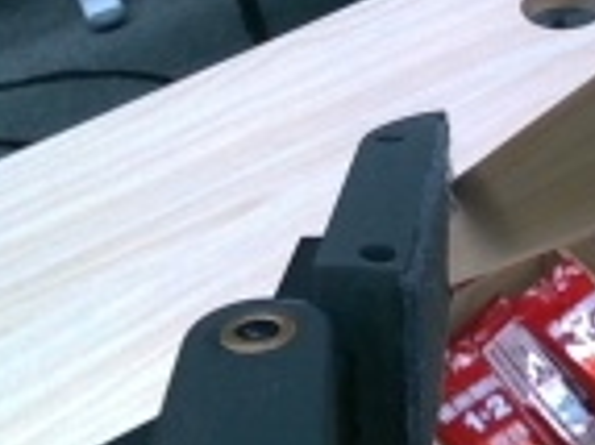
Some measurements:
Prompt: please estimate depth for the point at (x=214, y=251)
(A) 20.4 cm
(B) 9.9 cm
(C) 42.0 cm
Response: C

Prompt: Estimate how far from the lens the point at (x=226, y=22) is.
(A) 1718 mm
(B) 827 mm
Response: A

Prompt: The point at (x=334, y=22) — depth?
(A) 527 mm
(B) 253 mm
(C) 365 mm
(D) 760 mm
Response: A

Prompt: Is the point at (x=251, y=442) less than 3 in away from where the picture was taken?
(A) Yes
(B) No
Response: A

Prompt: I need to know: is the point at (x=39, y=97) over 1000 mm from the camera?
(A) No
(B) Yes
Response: B

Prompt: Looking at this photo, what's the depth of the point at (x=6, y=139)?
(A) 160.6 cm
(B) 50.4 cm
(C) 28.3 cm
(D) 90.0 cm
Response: A

